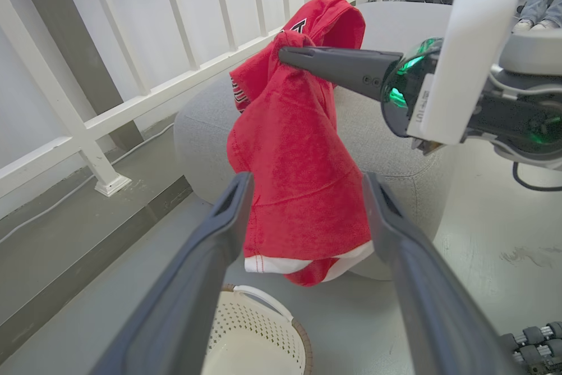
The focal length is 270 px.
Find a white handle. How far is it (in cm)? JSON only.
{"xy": [247, 290], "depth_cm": 43.2}
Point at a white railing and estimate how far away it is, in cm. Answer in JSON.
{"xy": [88, 130], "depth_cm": 65.8}
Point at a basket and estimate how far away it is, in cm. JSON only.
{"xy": [257, 346], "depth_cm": 50.5}
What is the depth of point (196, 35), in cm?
111.0
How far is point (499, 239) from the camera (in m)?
0.657
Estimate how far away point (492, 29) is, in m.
0.111
